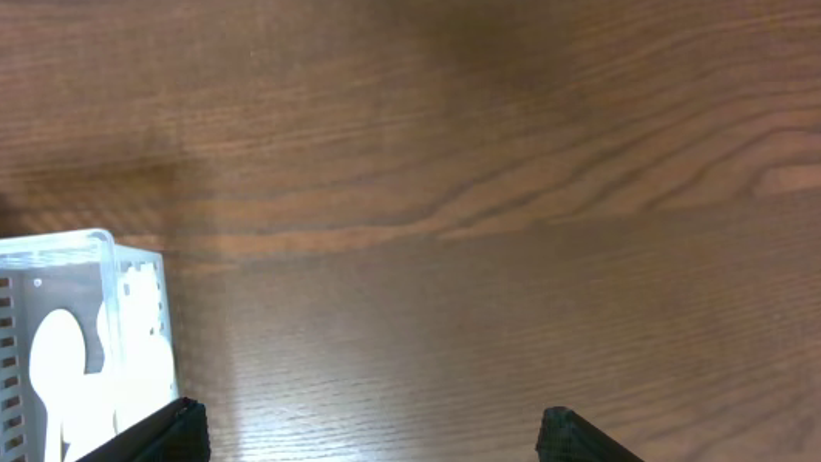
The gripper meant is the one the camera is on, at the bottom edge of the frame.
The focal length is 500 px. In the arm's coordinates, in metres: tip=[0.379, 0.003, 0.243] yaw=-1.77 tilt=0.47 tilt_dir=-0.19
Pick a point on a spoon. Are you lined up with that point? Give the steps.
Spoon: pixel (59, 343)
Where the gripper would land: (373, 324)
Offset right in the image ≈ -0.218 m
Offset up in the image ≈ -0.015 m
Image right, in the arm's axes = (cos(yaw), sin(yaw)) = (cos(-1.77), sin(-1.77)) = (-0.198, -0.980)
Image up, in the arm's axes = (-sin(yaw), cos(yaw)) = (0.980, -0.198)
Move = offset right * image right + offset up * image up = -0.218 * (-0.198, -0.980) + (-0.015) * (0.980, -0.198) = (0.028, 0.217) m
Goal = tip + move = (0.379, 0.003) + (0.028, 0.217) = (0.407, 0.220) m
Length of the move = sqrt(0.028^2 + 0.217^2) = 0.219 m
Lined up (within 0.02 m)? 0.219 >= 0.02, so no
